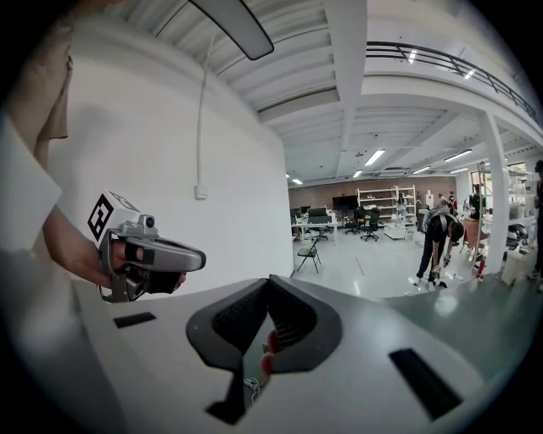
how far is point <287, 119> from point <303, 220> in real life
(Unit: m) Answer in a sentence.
The direct distance between point <303, 220> and point <287, 119> works out to 3.504 metres.
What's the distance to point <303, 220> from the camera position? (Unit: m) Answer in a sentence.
Relative to the camera, point <303, 220> sits at a depth of 4.629 metres.
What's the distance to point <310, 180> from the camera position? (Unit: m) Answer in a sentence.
Point <310, 180> sits 5.429 metres from the camera.
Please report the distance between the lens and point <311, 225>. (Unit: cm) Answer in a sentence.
The distance between the lens and point <311, 225> is 432.6 centimetres.
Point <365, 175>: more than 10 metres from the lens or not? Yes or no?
no
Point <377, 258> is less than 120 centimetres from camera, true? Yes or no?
no
